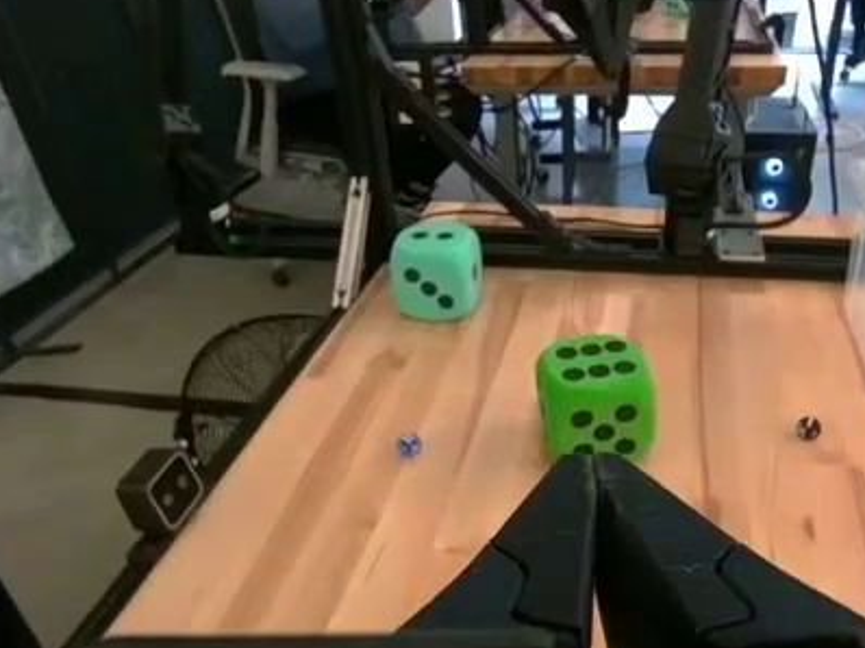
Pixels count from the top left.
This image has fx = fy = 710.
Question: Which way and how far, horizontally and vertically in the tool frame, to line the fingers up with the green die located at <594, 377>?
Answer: 32 millimeters to the right, 135 millimeters down

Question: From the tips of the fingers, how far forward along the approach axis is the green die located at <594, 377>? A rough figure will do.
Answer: approx. 392 millimeters

